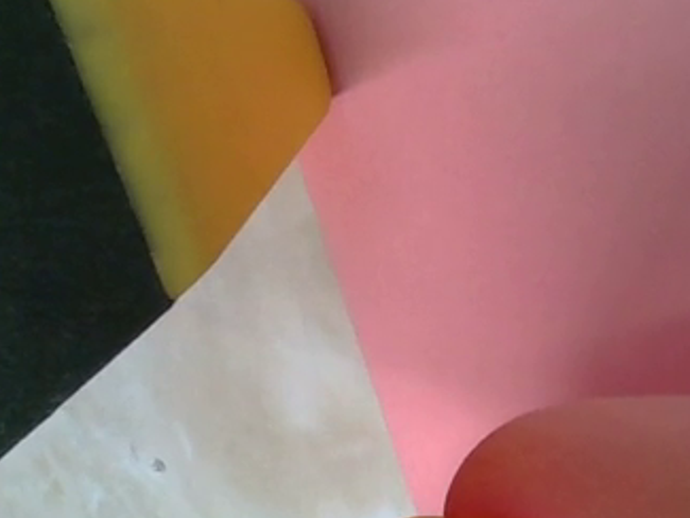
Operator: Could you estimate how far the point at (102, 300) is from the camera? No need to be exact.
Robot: 3 inches.
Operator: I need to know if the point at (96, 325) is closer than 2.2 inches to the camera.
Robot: No.
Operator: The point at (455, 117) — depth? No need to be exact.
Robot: 4 inches.
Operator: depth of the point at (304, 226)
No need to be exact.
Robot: 5 inches.
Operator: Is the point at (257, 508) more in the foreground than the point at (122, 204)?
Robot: No.
